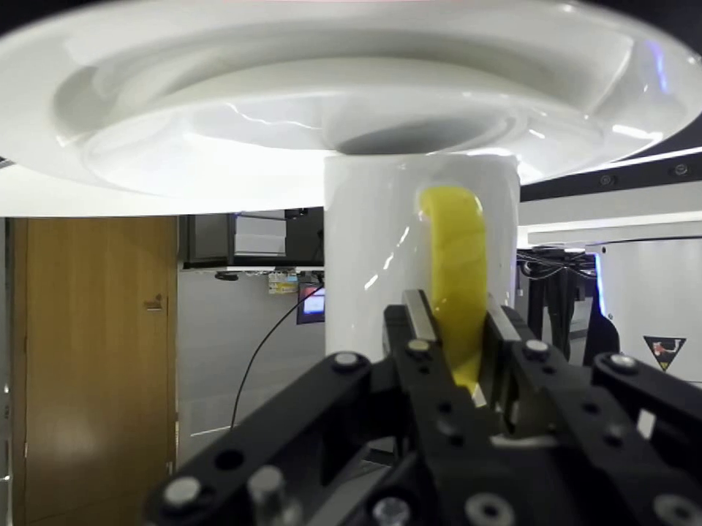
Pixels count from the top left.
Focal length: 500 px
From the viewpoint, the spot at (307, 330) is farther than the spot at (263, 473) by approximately 4.489 m.
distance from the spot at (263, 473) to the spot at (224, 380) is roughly 4.270 m
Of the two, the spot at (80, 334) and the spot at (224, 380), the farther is the spot at (224, 380).
